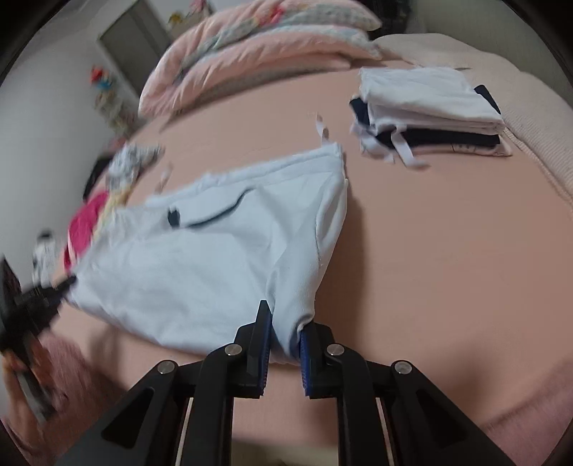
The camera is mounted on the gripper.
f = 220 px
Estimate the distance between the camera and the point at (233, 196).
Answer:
approx. 0.272 metres
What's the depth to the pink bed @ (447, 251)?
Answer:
approx. 0.167 metres
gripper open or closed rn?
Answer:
Closed on the fabric.
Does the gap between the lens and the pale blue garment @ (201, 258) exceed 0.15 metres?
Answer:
yes
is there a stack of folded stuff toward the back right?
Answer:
Yes, a small folded pile.
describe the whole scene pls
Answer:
A black two-fingered gripper is holding the edge of a pale, whitish-blue garment spread over a pink bed. A folded pile of white and dark cloth sits toward the back right, with pink patterned bedding at the back. Part of another dark gripper or arm is visible at the left edge, by the other end of the garment.
